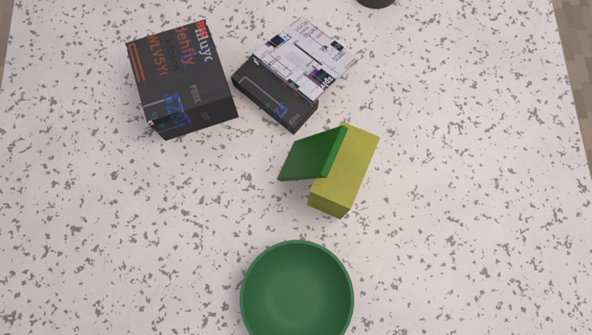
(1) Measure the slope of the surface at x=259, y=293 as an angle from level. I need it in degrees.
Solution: 43 deg
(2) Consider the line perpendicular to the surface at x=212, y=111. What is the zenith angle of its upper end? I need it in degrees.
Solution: 90 deg
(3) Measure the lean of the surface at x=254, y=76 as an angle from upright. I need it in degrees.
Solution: 90 deg
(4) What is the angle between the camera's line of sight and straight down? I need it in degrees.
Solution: 14 deg
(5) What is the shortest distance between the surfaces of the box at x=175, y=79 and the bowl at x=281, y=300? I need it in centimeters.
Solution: 14.0cm
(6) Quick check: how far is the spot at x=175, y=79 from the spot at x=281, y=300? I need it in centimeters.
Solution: 23.0cm
